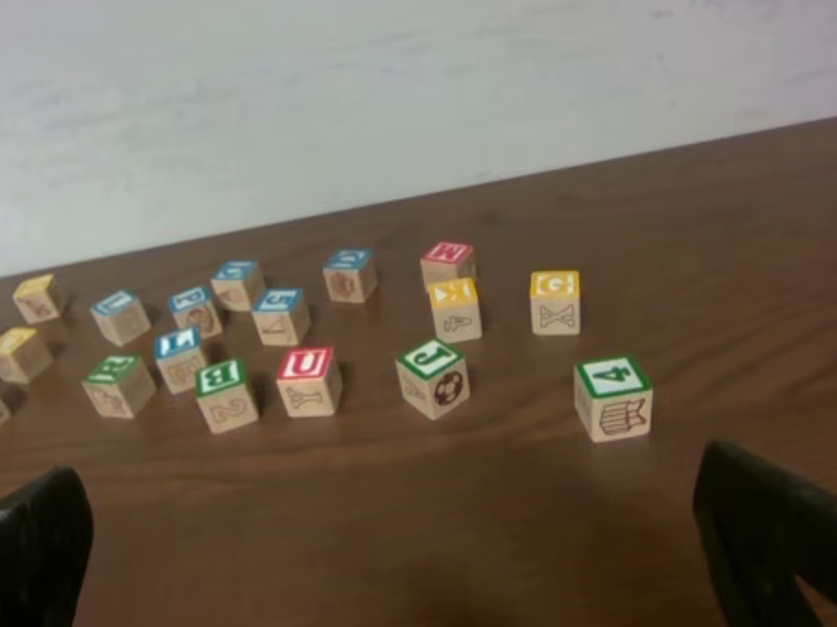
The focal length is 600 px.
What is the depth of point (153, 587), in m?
0.285
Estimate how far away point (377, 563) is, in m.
0.274
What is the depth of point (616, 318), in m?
0.392
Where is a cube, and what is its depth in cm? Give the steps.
Pixel: (613, 386)
Opposite edges: (608, 360), (620, 437)
Apparent size = √((620 - 608)² + (437 - 360)²) = 78 px
True size ≈ 3.9 cm
Distance from the camera = focal length × true size / apparent size = 600 × 3.9 / 78 = 30.0 cm
